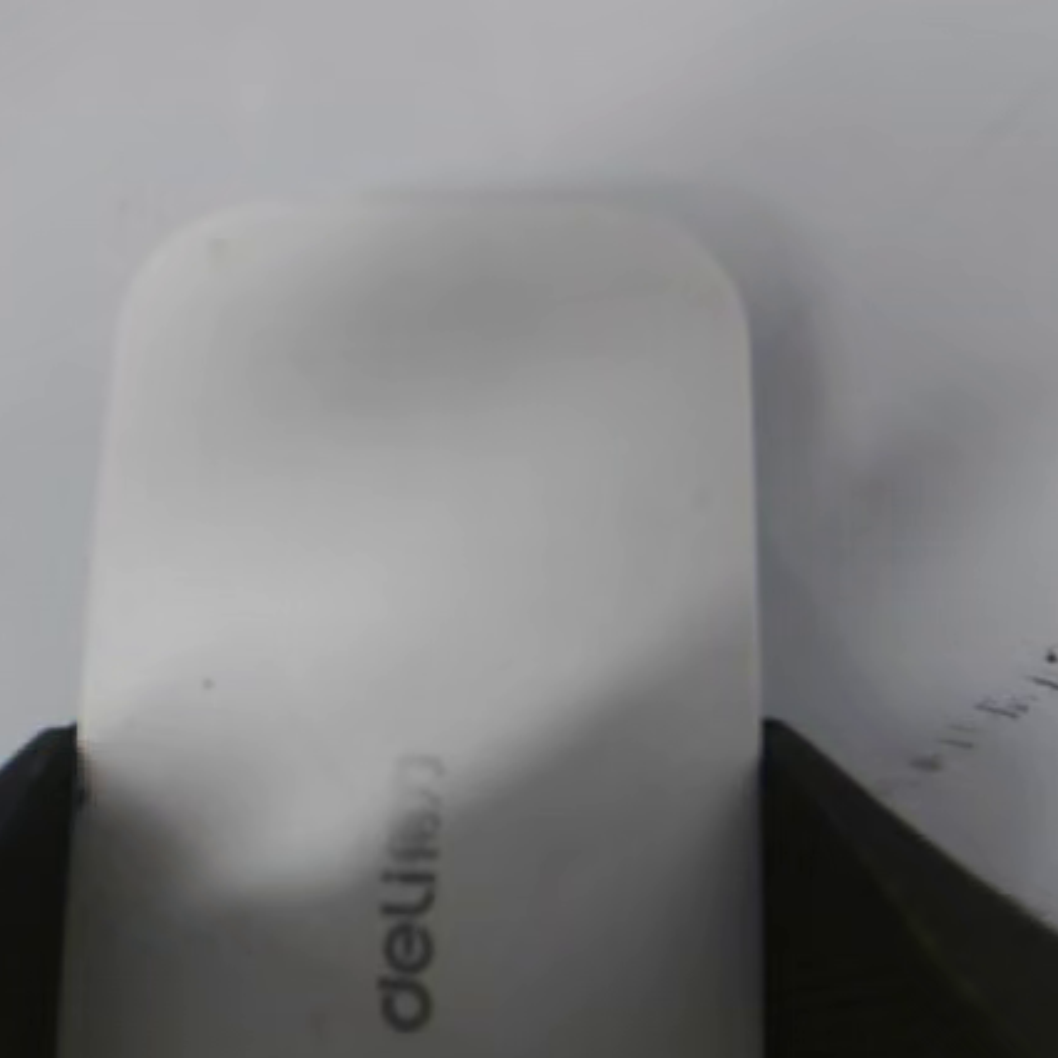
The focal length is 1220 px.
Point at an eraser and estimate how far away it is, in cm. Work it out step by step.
Location: (420, 674)
Opposite edges: (83, 696), (758, 696)
Size in the image = 758 - 83 = 675 px
Actual size: about 6.0 cm
Depth = focal length * actual size / size in the image = 1220 * 6.0 / 675 = 10.8 cm
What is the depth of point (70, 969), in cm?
10.5
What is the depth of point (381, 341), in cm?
11.6
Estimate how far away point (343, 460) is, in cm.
11.3
